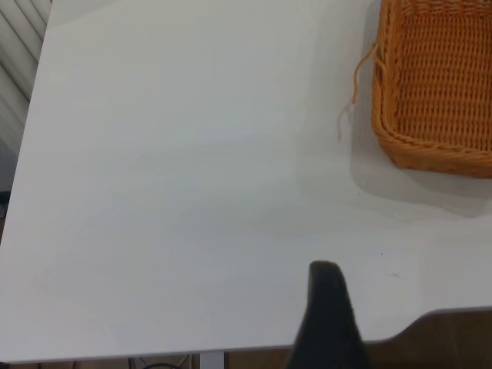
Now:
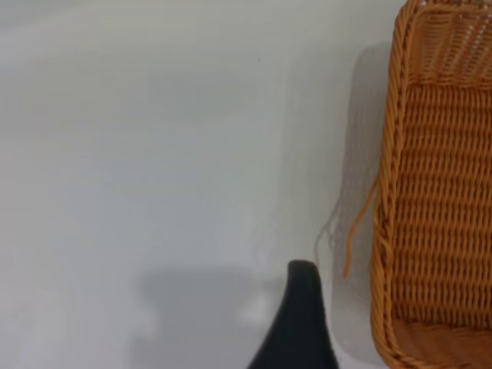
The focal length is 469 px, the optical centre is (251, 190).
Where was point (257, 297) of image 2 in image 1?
[292, 154]
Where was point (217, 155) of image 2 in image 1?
[263, 65]
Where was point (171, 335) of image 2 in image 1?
[226, 175]
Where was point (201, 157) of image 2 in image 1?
[252, 66]
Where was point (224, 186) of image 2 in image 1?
[269, 84]
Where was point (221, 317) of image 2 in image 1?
[264, 165]
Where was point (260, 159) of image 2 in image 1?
[296, 68]
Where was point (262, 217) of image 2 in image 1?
[297, 104]
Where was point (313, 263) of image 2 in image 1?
[336, 132]
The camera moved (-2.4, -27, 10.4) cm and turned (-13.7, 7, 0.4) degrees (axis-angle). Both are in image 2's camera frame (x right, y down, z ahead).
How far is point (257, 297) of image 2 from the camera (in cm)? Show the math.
Same point in image 1: (292, 154)
Lens distortion: small
With the camera's turn undone = (292, 154) rotated by (13.7, -7, -0.4) degrees = (234, 37)
Shift in y = 37 − 297 = -260 px
Pixels from centre = 37 − 190 = -153 px
Depth = (focal length × move down − pixels from centre × move ahead) / shift = (469 × (-27) − (-153) × 10.4) / (-260) = (-12663 − (-1591.2)) / (-260) = -11071.8 / (-260) = 42.6 cm
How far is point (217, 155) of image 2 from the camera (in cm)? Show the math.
Same point in image 1: (263, 65)
Lens distortion: small
With the camera's turn undone = (263, 65) rotated by (13.7, -7, -0.4) degrees = (202, -67)
Shift in y = -67 − 155 = -222 px
Pixels from centre = -67 − 190 = -257 px
Depth = (focal length × move down − pixels from centre × move ahead) / shift = (469 × (-27) − (-257) × 10.4) / (-222) = (-12663 − (-2672.8)) / (-222) = -9990.2 / (-222) = 45.0 cm
